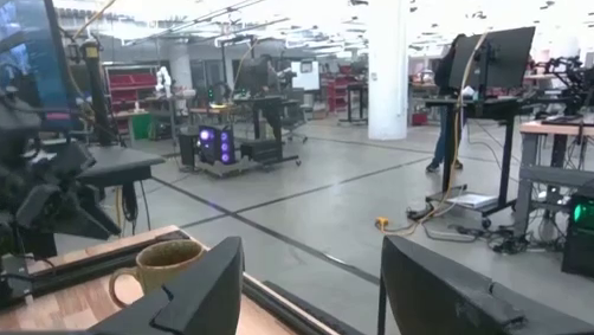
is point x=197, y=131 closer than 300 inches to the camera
Yes.
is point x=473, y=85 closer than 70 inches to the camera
No.
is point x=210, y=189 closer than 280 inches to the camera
Yes.
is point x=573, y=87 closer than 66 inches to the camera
No.
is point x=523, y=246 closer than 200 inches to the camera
Yes.
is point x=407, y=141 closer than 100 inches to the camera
No.
